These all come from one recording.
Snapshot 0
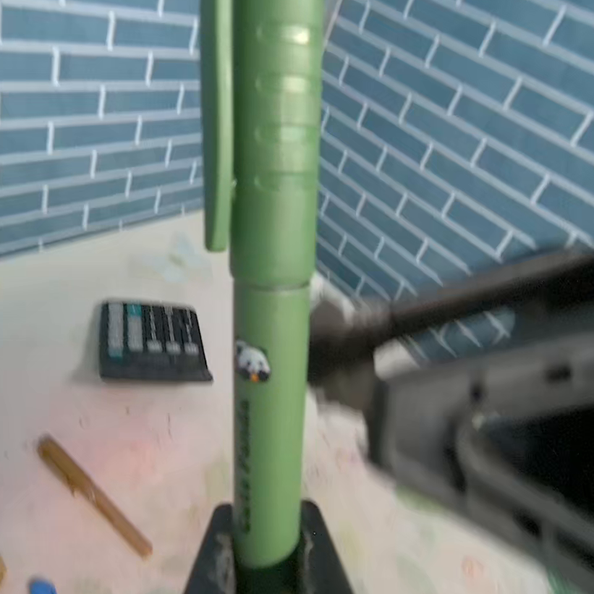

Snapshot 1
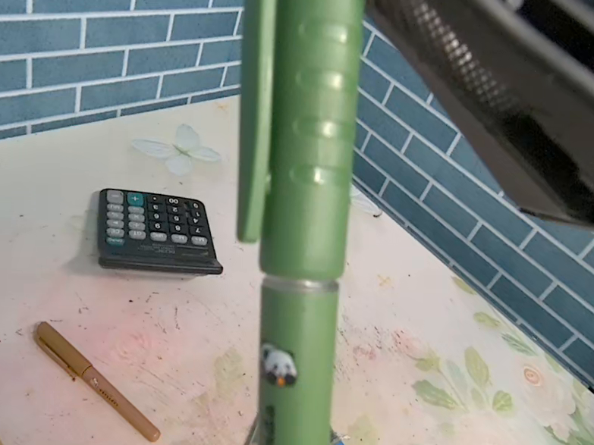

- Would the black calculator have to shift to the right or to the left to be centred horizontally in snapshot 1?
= right
